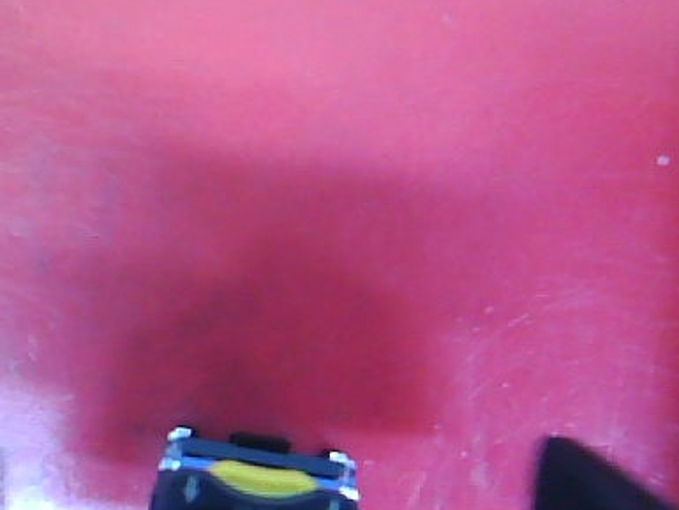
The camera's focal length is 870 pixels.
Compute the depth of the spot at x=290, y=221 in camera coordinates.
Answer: approximately 15.4 cm
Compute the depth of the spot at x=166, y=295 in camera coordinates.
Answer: approximately 15.2 cm
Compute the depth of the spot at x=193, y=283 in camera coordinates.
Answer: approximately 15.2 cm
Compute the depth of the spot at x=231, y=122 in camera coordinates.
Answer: approximately 15.2 cm
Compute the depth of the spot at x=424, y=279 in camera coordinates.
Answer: approximately 15.6 cm
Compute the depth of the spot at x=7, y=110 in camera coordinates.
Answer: approximately 14.9 cm
